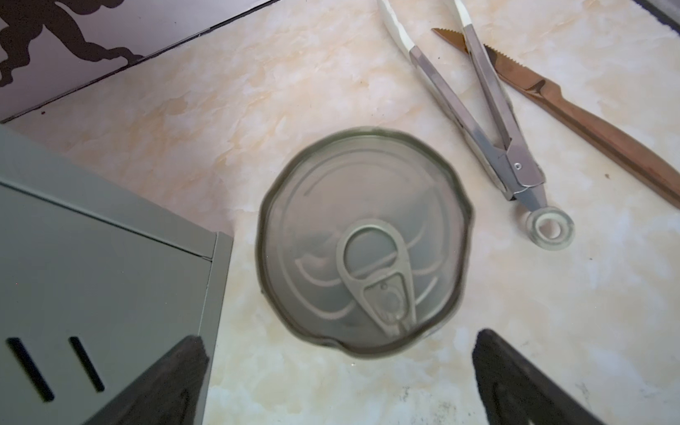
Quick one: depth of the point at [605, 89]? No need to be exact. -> I'd say 20 cm.
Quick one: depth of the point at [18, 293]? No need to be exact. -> I'd say 10 cm.
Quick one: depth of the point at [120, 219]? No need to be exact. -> I'd say 14 cm.
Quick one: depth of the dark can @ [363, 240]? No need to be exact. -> I'd say 20 cm.
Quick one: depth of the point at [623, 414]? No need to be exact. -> I'd say 15 cm.
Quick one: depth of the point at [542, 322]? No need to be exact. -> I'd say 16 cm.
